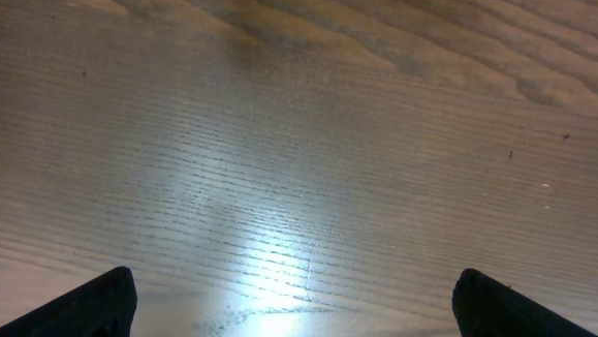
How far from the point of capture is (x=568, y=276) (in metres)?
0.274

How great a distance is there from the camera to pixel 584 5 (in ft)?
0.687

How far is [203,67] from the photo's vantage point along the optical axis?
0.202m

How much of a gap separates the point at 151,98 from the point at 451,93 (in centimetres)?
19.1

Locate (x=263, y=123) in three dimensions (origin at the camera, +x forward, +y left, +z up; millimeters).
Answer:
(215, 23, 29)

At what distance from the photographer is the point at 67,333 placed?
7.0cm

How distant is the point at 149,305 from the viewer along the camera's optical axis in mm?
251

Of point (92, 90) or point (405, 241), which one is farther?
point (405, 241)

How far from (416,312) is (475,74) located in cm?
18.6

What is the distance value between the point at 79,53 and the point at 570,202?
35.0cm

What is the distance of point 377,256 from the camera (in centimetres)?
25.3

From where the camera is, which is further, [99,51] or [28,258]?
[28,258]

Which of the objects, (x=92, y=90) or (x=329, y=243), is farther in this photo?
(x=329, y=243)

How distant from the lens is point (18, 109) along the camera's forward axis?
0.655ft

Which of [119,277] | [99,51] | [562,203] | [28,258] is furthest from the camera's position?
[562,203]

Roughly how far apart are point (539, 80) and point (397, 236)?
14.1 cm

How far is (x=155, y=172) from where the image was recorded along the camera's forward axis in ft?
0.720

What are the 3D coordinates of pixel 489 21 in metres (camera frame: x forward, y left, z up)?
(0.207, -0.117, 0.091)

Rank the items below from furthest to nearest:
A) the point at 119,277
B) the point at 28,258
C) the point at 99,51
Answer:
1. the point at 28,258
2. the point at 99,51
3. the point at 119,277

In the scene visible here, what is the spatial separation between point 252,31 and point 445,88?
0.418 feet

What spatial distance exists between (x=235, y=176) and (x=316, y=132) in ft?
0.200

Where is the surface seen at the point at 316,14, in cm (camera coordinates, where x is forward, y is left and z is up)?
(19.8, -1.0, 9.1)

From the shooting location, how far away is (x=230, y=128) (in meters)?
0.214
